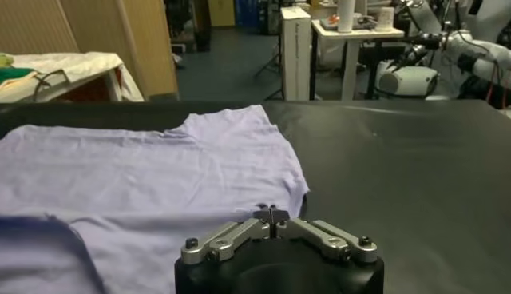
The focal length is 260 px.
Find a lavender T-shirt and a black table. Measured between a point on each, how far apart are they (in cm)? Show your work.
Lavender T-shirt: pixel (152, 180), depth ≈ 36.4 cm
Black table: pixel (399, 168), depth ≈ 36.2 cm
Gap across the image ≈ 34.2 cm
Depth gap = 36.4 - 36.2 = 0.2 cm
Distance = √(gap across the image² + depth gap²) = √(34.2² + 0.2²) = 34.2 cm
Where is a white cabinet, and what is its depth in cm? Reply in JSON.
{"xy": [295, 49], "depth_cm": 117.2}
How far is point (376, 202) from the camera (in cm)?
31.1
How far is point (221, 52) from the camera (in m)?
4.731
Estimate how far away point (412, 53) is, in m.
1.813
